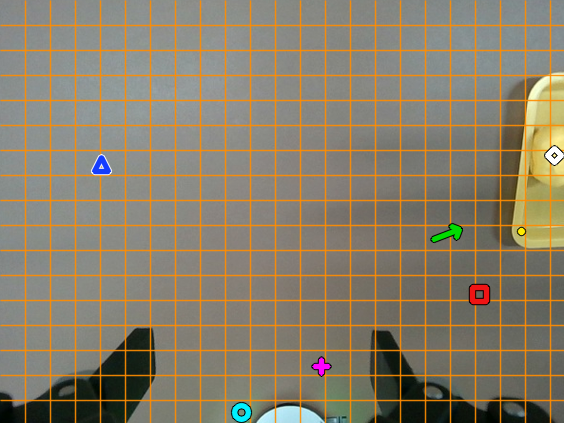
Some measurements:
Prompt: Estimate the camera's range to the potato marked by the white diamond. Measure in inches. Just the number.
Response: 20.6

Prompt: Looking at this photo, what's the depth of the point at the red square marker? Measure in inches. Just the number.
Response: 24.2

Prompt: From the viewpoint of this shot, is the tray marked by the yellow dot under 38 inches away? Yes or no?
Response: Yes.

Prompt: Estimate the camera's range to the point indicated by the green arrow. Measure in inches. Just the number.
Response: 23.2

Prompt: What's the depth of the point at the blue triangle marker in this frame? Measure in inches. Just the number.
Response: 22.6

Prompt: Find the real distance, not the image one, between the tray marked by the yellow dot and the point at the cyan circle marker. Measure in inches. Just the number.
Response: 22.8

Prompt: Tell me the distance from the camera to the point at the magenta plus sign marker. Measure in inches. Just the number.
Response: 25.7

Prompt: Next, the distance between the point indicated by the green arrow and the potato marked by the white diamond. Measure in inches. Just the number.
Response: 6.6

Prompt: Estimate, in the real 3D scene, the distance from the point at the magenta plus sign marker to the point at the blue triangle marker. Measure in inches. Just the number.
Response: 19.7

